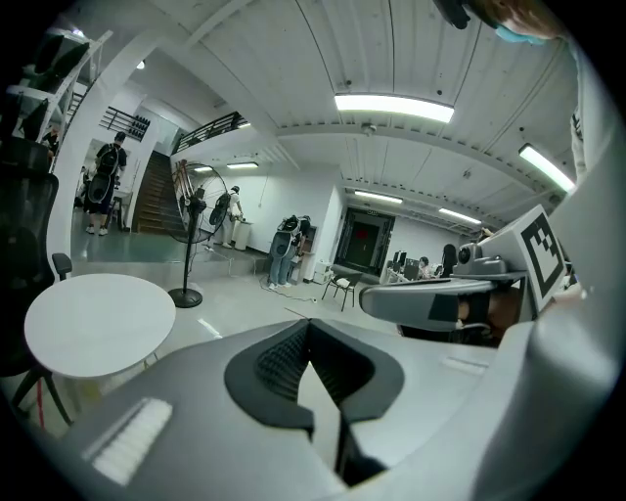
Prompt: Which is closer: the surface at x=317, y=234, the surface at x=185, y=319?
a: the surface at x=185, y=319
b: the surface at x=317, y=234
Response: a

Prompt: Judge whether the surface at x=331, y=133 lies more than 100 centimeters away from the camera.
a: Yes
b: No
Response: a

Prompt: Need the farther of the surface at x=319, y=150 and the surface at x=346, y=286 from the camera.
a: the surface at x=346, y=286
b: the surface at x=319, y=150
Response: b

